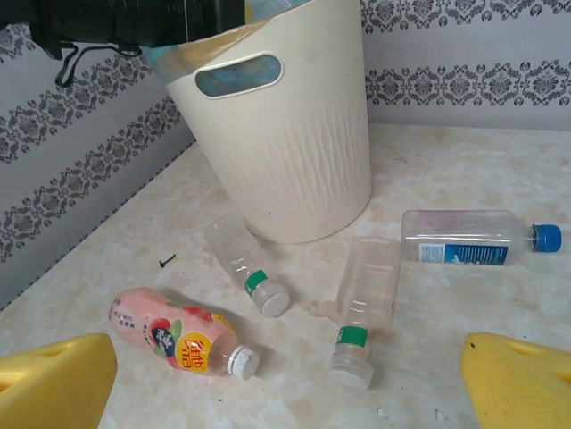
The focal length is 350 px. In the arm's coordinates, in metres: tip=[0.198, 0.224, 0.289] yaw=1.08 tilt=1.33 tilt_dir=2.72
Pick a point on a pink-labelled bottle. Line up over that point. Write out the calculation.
Pink-labelled bottle: at (194, 339)
Where the gripper would land: below the image
Error right in the image ≈ -0.160 m
Error up in the image ≈ 0.150 m
Image right, in the arm's axes = (cos(yaw), sin(yaw)) = (cos(1.08), sin(1.08)) = (0.471, 0.882)
Image up, in the arm's axes = (-sin(yaw), cos(yaw)) = (-0.882, 0.471)
Move = error right × image right + error up × image up = -0.160 × (0.471, 0.882) + 0.150 × (-0.882, 0.471) = (-0.208, -0.070) m
New position = tip + move = (0.198, 0.224) + (-0.208, -0.070) = (-0.010, 0.154) m
Distance to move = √((-0.208)² + (-0.070)²) = 0.219 m
Already lined up (within 0.02 m)? 0.219 ≥ 0.02, so no
